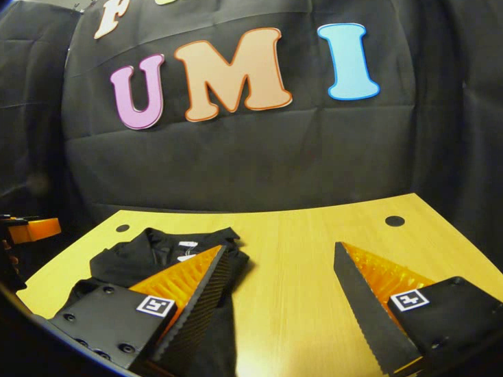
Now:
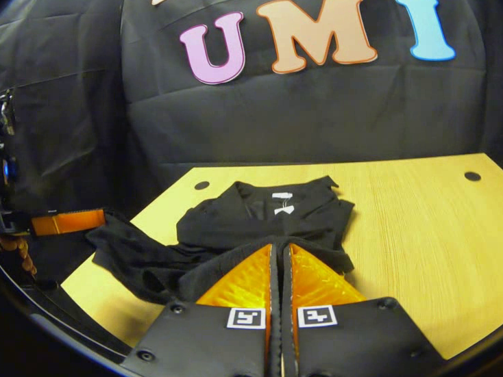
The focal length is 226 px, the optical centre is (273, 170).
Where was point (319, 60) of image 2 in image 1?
[231, 107]
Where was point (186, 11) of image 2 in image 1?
[118, 49]
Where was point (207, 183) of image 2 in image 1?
[127, 226]
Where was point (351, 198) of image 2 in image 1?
[252, 249]
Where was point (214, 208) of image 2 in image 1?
[125, 251]
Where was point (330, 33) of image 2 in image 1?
[243, 76]
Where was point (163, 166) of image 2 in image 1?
[96, 206]
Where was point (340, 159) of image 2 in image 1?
[255, 208]
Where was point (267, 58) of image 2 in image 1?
[182, 105]
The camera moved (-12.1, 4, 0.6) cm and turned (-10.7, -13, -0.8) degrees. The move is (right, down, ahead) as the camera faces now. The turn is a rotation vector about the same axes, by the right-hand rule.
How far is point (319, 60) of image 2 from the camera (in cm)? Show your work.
Match in image 1: (231, 107)
Lens distortion: too large to triangulate
Estimated depth ≈ 62.8 cm
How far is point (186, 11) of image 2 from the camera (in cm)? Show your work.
Match in image 1: (118, 49)
Lens distortion: too large to triangulate
Estimated depth ≈ 63.1 cm
